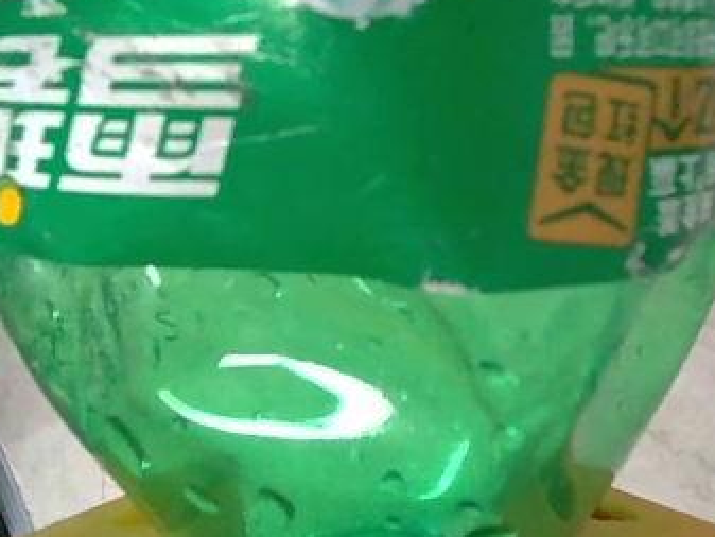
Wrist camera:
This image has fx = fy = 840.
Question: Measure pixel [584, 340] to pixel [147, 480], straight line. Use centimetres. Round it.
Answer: 3

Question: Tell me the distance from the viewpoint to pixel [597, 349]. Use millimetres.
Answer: 62

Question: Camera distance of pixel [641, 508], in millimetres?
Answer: 82

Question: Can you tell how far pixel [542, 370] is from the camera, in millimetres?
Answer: 60

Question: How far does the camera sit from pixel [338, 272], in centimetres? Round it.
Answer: 6

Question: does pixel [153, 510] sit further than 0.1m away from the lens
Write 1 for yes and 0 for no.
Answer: 0

